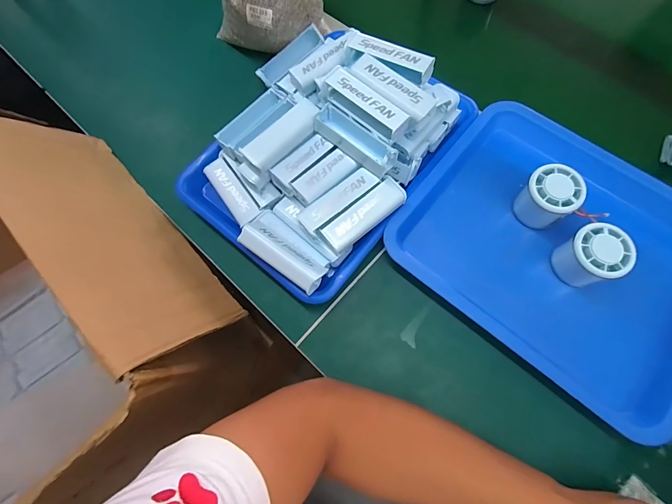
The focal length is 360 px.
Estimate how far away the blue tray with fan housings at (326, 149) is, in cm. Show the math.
Endpoints: (414, 50), (250, 258)
Physical span ~ 31.4 cm
Span in the image = sqrt((414 - 250)**2 + (258 - 50)**2) = 265 px
Depth = focal length * physical span / span in the image = 360 * 31.4 / 265 = 42.7 cm
